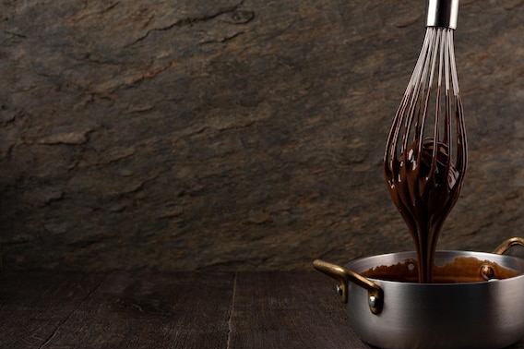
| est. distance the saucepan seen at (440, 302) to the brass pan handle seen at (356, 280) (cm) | 7 |
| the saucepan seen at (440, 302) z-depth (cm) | 82 |
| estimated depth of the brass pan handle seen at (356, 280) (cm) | 84 |
